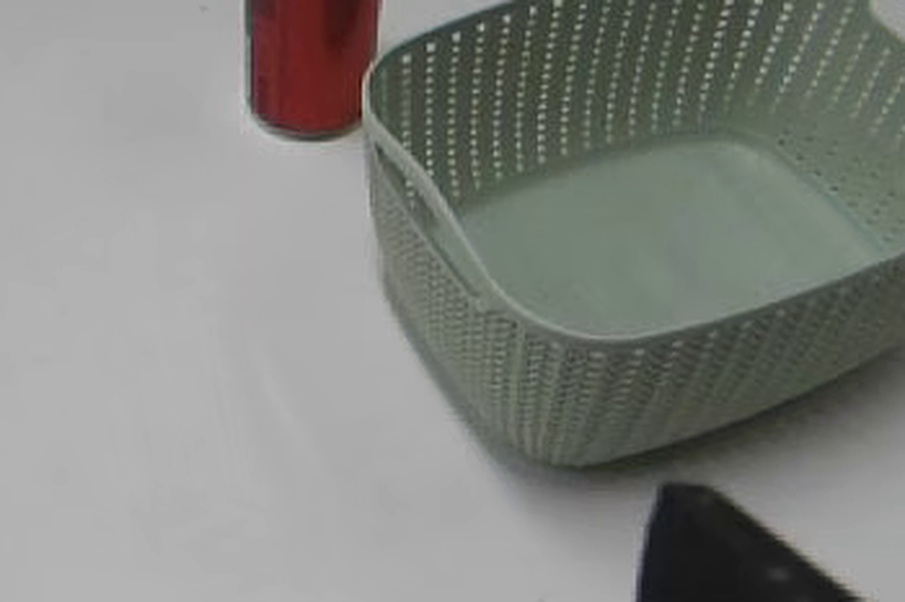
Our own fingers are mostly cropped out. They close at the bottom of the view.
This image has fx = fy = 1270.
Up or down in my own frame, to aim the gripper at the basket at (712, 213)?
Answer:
Down.
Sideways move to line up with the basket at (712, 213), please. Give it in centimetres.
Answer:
17.5 cm right.
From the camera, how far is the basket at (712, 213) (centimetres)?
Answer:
51.2 cm.
